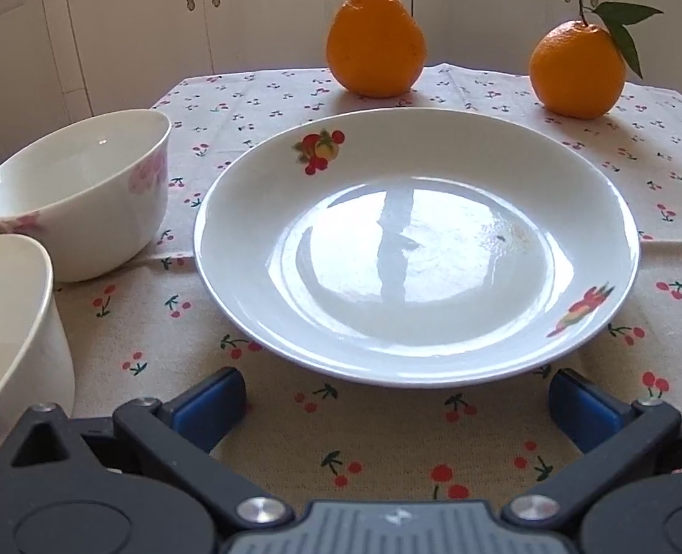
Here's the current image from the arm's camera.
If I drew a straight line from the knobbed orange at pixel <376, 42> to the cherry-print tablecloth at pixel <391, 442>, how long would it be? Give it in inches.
Close to 11.5 in.
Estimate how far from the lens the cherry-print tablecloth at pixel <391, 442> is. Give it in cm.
Maybe 14.0 cm.
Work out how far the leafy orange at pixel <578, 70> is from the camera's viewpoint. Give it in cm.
Estimated at 29.2 cm.
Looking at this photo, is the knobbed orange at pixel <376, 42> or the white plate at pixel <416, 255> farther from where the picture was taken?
the knobbed orange
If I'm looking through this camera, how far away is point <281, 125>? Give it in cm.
Somewhere near 32.9 cm.
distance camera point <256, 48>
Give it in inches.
37.2 in, roughly.
